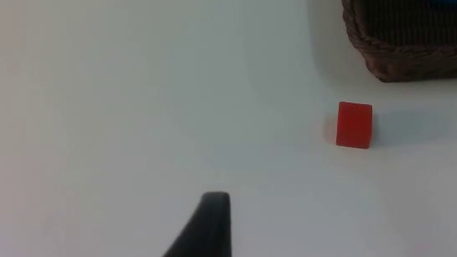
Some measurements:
A gripper closing on the small red block located at (355, 117) needs an opening of about 3 centimeters.
The camera sees the basket located at (409, 37) at a depth of 53 centimeters.
Tip to tip, the small red block located at (355, 117) measures about 4 centimeters.
